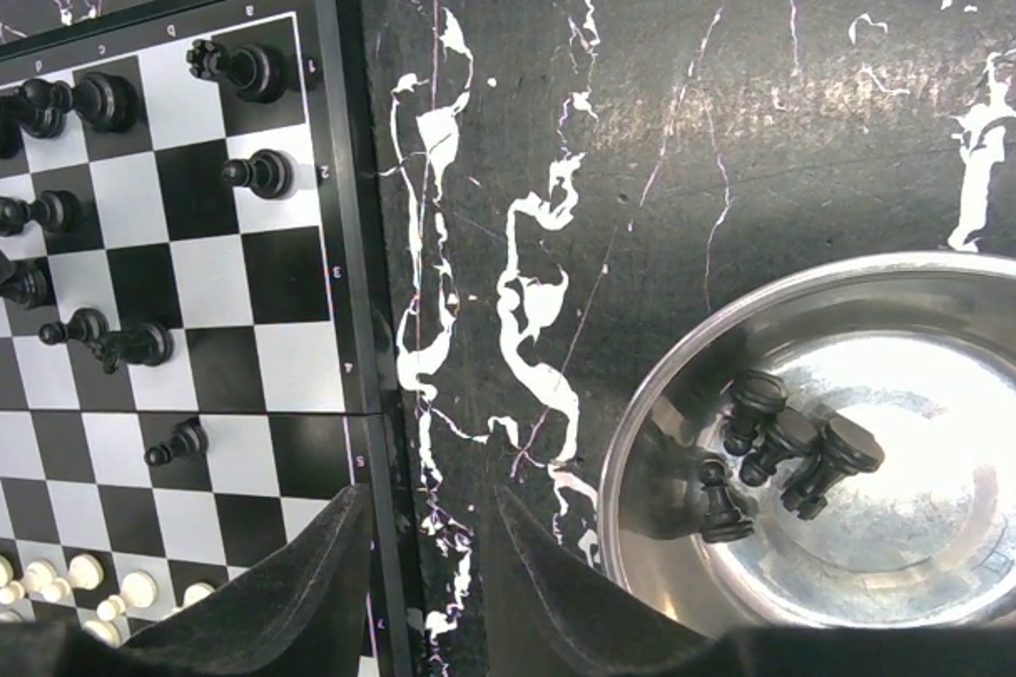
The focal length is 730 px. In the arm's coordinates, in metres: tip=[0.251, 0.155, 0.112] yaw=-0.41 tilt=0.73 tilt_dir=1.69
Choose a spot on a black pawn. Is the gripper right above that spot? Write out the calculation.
Black pawn: at (792, 435)
Spot straight below the gripper: (551, 401)
Gap right in the picture ≈ 0.072 m
Gap up in the picture ≈ 0.001 m
Picture right, in the arm's axes = (cos(yaw), sin(yaw)) = (cos(-0.41), sin(-0.41)) = (0.917, -0.399)
Picture up, in the arm's axes = (-sin(yaw), cos(yaw)) = (0.399, 0.917)
Move = gap right * picture right + gap up * picture up = 0.072 * (0.917, -0.399) + 0.001 * (0.399, 0.917) = (0.066, -0.028) m
Target = tip + move = (0.251, 0.155) + (0.066, -0.028) = (0.317, 0.127) m
Distance to move = sqrt(0.066^2 + (-0.028)^2) = 0.072 m
Lined up (within 0.02 m)? 0.072 >= 0.02, so no
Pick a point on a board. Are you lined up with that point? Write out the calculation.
Board: at (251, 271)
Spot straight below the gripper: (551, 401)
Gap right in the picture ≈ -0.103 m
Gap up in the picture ≈ 0.040 m
Picture right, in the arm's axes = (cos(yaw), sin(yaw)) = (cos(-0.41), sin(-0.41)) = (0.917, -0.399)
Picture up, in the arm's axes = (-sin(yaw), cos(yaw)) = (0.399, 0.917)
Move = gap right * picture right + gap up * picture up = -0.103 * (0.917, -0.399) + 0.040 * (0.399, 0.917) = (-0.078, 0.078) m
Target = tip + move = (0.251, 0.155) + (-0.078, 0.078) = (0.173, 0.233) m
Distance to move = sqrt((-0.078)^2 + 0.078^2) = 0.110 m
Lined up (within 0.02 m)? 0.110 >= 0.02, so no
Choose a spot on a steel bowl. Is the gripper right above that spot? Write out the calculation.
Steel bowl: at (965, 350)
Spot straight below the gripper: (551, 401)
Gap right in the picture ≈ 0.110 m
Gap up in the picture ≈ 0.026 m
Picture right, in the arm's axes = (cos(yaw), sin(yaw)) = (cos(-0.41), sin(-0.41)) = (0.917, -0.399)
Picture up, in the arm's axes = (-sin(yaw), cos(yaw)) = (0.399, 0.917)
Move = gap right * picture right + gap up * picture up = 0.110 * (0.917, -0.399) + 0.026 * (0.399, 0.917) = (0.111, -0.020) m
Target = tip + move = (0.251, 0.155) + (0.111, -0.020) = (0.362, 0.135) m
Distance to move = sqrt(0.111^2 + (-0.020)^2) = 0.113 m
Lined up (within 0.02 m)? 0.113 >= 0.02, so no
